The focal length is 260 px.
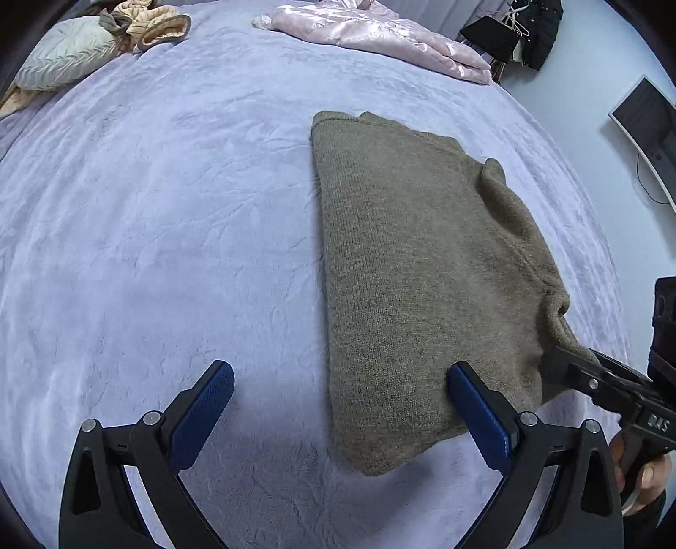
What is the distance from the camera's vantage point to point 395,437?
0.090 meters

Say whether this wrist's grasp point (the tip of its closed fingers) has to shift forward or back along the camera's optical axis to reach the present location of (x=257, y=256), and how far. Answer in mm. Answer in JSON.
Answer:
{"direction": "forward", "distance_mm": 24}

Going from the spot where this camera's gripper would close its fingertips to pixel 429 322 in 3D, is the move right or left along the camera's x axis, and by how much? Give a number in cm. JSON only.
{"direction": "right", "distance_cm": 4.1}

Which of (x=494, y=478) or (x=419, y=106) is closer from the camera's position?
(x=494, y=478)

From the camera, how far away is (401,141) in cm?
18.8

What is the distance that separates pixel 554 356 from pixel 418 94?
385 millimetres

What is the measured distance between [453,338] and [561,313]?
10.8 centimetres

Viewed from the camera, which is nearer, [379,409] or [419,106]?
[379,409]

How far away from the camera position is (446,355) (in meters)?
0.108

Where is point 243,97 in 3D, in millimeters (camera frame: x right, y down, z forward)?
(-108, -213, 219)

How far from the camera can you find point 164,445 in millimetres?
54

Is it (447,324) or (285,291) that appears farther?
(285,291)

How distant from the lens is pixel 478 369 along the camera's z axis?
110 millimetres

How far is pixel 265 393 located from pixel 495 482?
185mm

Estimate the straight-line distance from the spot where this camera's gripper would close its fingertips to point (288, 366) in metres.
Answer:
0.029

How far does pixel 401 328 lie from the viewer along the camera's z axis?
0.361 ft

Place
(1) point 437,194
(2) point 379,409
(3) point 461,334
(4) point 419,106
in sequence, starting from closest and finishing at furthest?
(2) point 379,409
(3) point 461,334
(1) point 437,194
(4) point 419,106

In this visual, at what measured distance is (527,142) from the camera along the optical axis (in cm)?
37.2

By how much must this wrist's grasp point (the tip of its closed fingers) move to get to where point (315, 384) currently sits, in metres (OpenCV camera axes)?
(-0.013, 0.018, 0.005)

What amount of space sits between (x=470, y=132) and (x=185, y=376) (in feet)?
1.418

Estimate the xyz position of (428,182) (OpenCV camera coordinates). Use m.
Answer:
(0.062, -0.075, 0.166)

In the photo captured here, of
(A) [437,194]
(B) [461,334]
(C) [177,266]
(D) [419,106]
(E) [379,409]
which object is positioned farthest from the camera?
(D) [419,106]

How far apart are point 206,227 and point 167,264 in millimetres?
36

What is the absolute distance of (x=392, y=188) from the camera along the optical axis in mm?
150

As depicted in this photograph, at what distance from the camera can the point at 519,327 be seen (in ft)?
0.443

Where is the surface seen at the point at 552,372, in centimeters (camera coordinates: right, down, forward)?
(13.5, 5.4, 11.8)

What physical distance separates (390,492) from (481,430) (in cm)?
8.7
